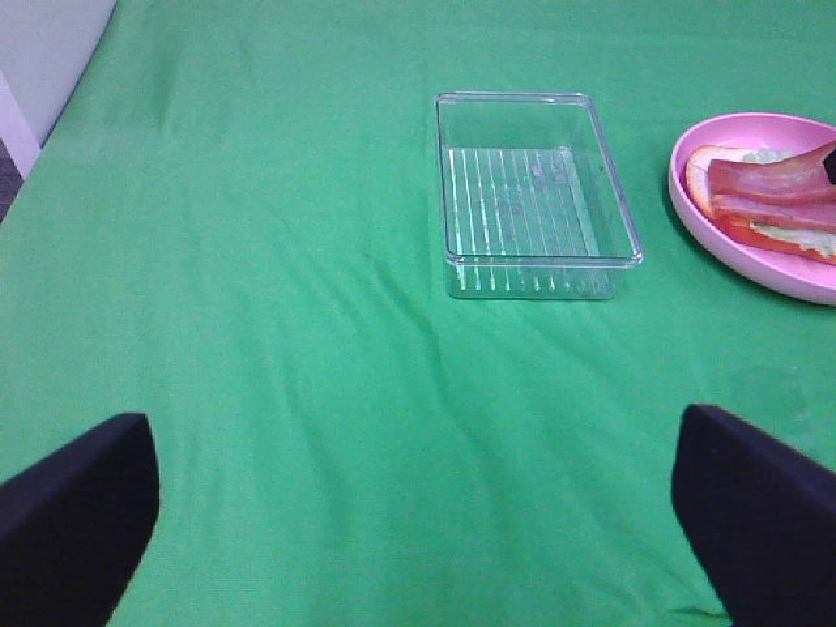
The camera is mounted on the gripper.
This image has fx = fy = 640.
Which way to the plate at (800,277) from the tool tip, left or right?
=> right
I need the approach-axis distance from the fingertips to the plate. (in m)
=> 0.322
